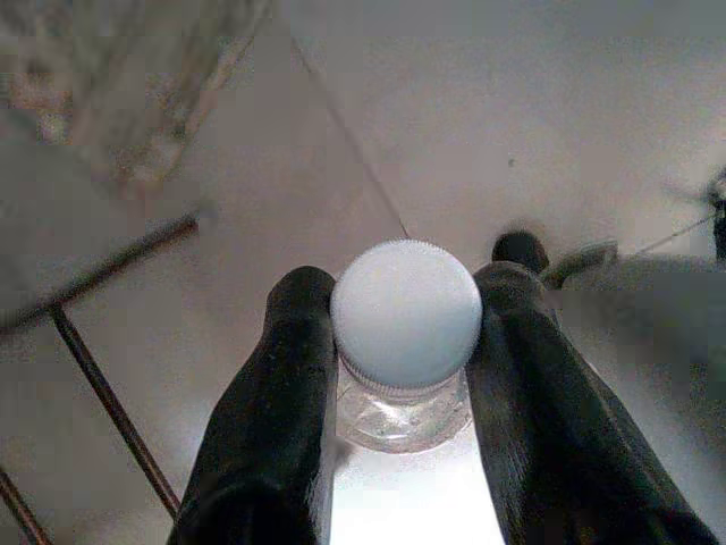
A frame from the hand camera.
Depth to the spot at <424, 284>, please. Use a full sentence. The distance from the camera to the spot at <424, 284> is 8.7 cm.
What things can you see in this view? Black gripper fingers, a clear container with a white lid, dark rods, and a floor
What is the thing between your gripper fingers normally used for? Holding liquids or other contents
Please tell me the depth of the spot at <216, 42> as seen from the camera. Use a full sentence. The spot at <216, 42> sits 60.0 cm from the camera.
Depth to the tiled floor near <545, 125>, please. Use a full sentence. From the lens, the tiled floor near <545, 125> is about 53.7 cm away.
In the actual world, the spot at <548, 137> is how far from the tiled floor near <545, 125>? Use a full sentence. Measured in 3D, the distance from the spot at <548, 137> to the tiled floor near <545, 125> is 1.5 cm.
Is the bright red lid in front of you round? The lid is round, but it is white rather than bright red.
